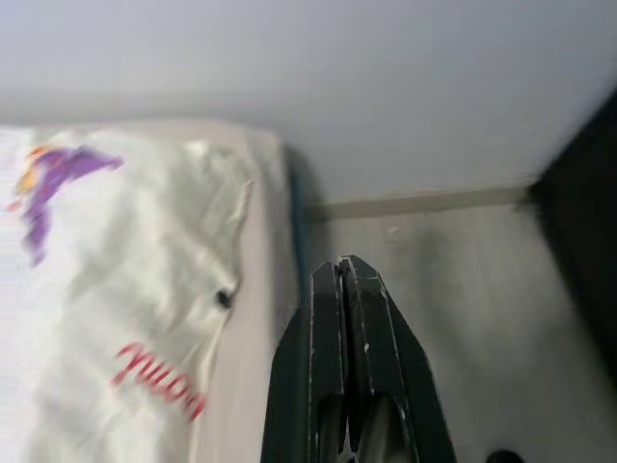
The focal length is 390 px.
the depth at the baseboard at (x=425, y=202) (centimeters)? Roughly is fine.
89 centimeters from the camera.
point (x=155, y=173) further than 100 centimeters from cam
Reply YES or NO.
NO
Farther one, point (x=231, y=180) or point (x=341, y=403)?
Point (x=231, y=180) is deeper.
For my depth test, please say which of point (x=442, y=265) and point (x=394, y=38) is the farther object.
Looks like point (x=442, y=265).
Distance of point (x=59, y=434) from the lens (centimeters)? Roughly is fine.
Approximately 31 centimeters.
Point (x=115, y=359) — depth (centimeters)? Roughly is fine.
Looks like 34 centimeters.
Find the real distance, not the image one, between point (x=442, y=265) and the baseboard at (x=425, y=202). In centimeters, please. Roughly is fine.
Best guess: 14 centimeters.
